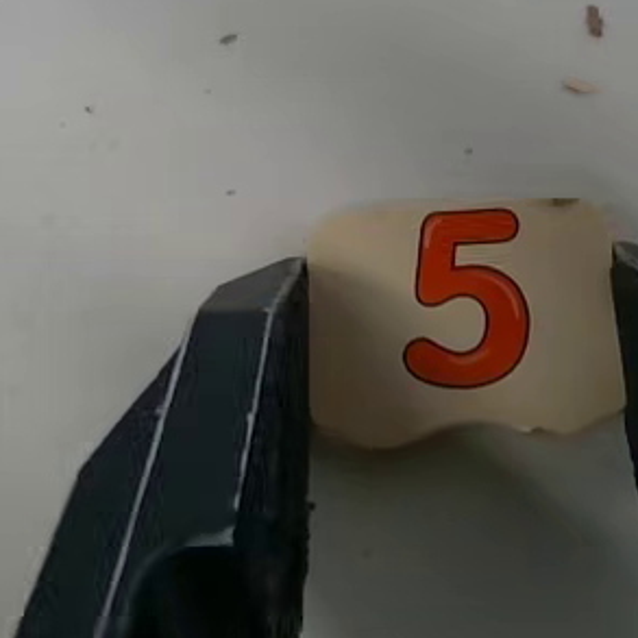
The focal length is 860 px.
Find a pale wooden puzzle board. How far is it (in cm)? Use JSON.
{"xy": [554, 379], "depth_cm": 9.6}
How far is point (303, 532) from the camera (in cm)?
8.6
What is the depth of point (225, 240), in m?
0.109
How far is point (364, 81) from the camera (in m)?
0.119
